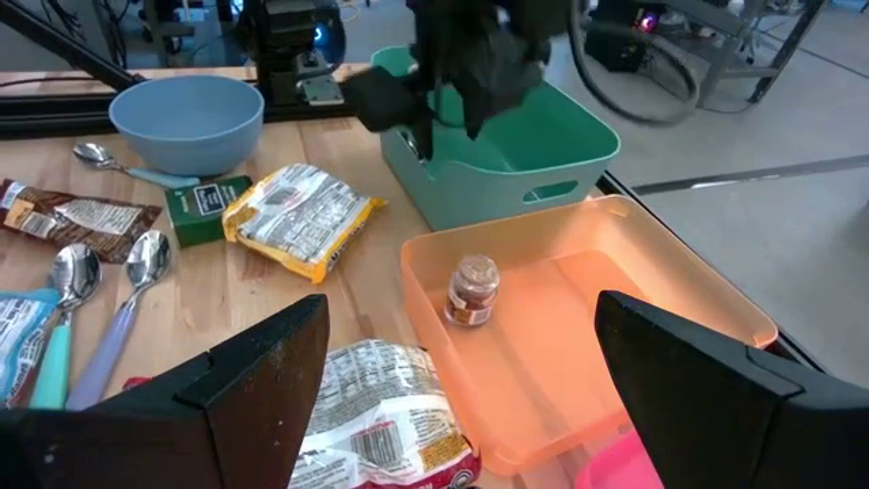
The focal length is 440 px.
Measured against the small jar located at (x=475, y=280), the packet located at (x=296, y=216) falls to the left in the image.
Moving the orange tray located at (x=532, y=394) over to the packet located at (x=296, y=216) requires a horizontal shift in the frame to the left.
Vertical direction in the photo, the orange tray located at (x=532, y=394) to the packet located at (x=296, y=216): up.
the on-screen vertical direction for getting the orange tray located at (x=532, y=394) to the small jar located at (x=475, y=280) is up
